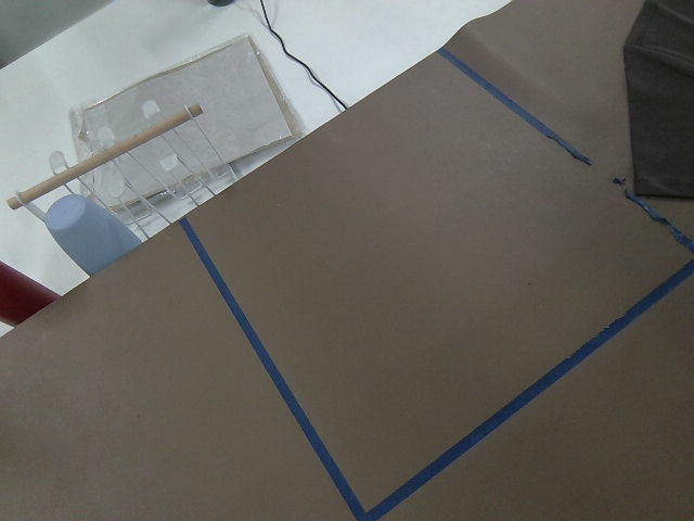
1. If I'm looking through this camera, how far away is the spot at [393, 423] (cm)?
Somewhere near 46.9 cm.
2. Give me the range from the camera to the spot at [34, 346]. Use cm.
The depth is 58.3 cm.
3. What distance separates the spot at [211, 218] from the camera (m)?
Somewhere near 0.618 m.
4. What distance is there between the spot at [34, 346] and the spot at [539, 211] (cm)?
Around 59.0 cm.
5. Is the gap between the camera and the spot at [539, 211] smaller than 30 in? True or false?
true
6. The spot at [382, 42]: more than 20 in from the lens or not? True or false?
true
